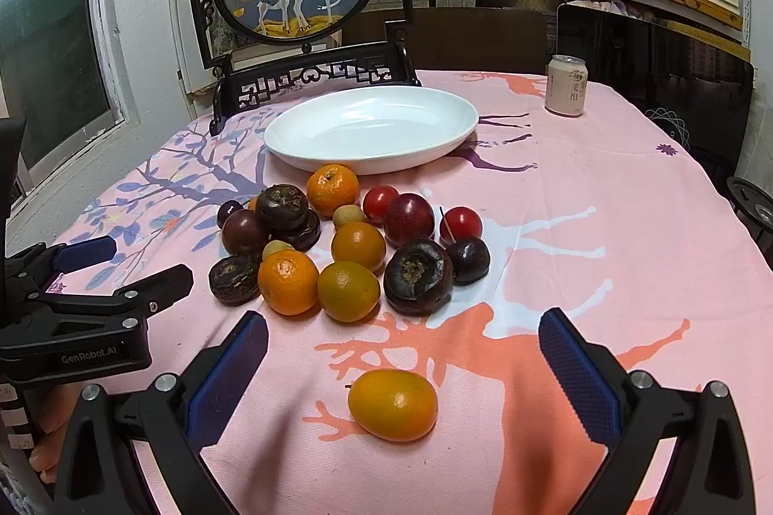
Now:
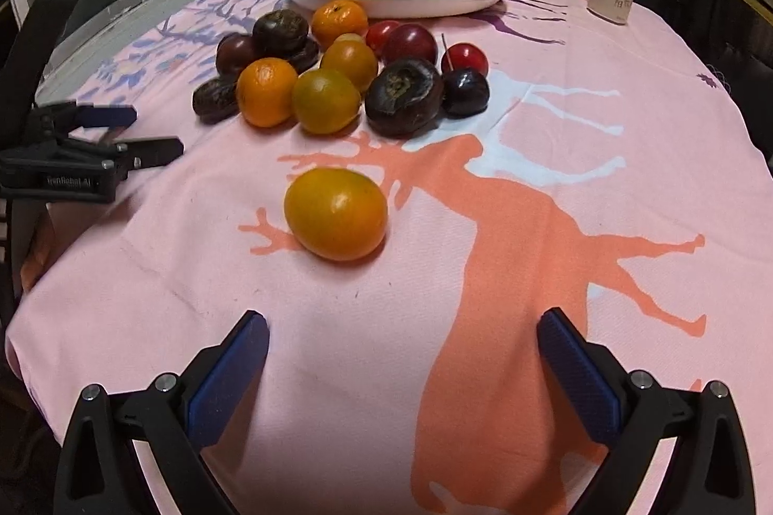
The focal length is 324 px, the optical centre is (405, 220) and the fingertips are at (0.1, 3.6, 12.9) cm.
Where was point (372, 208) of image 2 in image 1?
[426, 400]
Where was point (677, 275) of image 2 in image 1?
[671, 363]
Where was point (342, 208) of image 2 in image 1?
[403, 405]
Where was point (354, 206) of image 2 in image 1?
[412, 401]
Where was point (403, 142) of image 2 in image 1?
[425, 319]
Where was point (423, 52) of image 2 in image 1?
[422, 222]
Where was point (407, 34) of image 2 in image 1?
[405, 206]
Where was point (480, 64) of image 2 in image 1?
[476, 227]
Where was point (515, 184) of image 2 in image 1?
[526, 337]
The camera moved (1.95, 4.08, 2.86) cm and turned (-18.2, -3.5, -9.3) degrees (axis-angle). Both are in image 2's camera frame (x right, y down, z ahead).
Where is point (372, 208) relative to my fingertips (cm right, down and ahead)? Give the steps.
Match in image 1: (426, 400)
Lens distortion: too large to triangulate
Estimated depth ≈ 11.3 cm
Right of the camera = (x − centre x) × depth ÷ focal length = (372 − 405) × 11.3 ÷ 324 = -1.2 cm
Down from the camera = (y − centre y) × depth ÷ focal length = (208 − 220) × 11.3 ÷ 324 = -0.4 cm
Offset = (right, down, depth) − fingertips = (-1.2, -0.4, 11.3) − (0.1, 3.6, 12.9) = (-1.3, -4.0, -1.6) cm
Would the fingertips close on that exact spot? no
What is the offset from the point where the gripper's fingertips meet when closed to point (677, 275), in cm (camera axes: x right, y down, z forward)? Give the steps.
Match in image 1: (671, 363)
Lens distortion: too large to triangulate
Estimated depth ≈ 11.5 cm
Right of the camera ≈ 13.3 cm
Down from the camera ≈ 2.7 cm
Offset = (right, down, depth) − fingertips = (13.3, 2.7, 11.5) − (0.1, 3.6, 12.9) = (13.2, -0.9, -1.4) cm
Would the fingertips close on that exact spot? no
